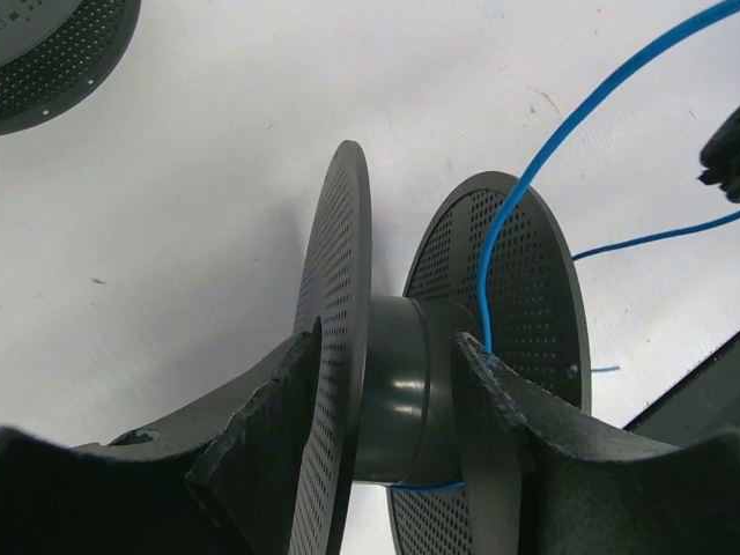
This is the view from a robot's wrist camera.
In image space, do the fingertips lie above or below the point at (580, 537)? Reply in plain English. In the picture, the fingertips are above the point at (580, 537).
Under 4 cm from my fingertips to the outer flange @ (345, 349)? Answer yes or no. yes
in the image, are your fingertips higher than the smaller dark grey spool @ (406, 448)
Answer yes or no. Yes.
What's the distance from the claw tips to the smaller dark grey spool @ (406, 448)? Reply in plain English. Distance from the fingertips to the smaller dark grey spool @ (406, 448): 3.8 cm.
